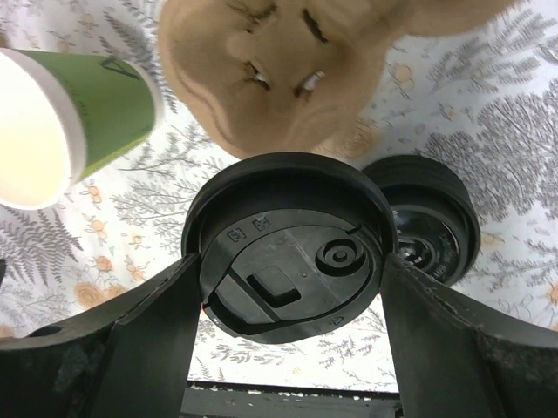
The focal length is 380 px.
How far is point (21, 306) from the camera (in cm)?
44.5
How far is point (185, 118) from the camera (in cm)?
28.7
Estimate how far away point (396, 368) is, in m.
0.125
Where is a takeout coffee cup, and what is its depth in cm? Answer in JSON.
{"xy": [39, 113], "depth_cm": 18.6}
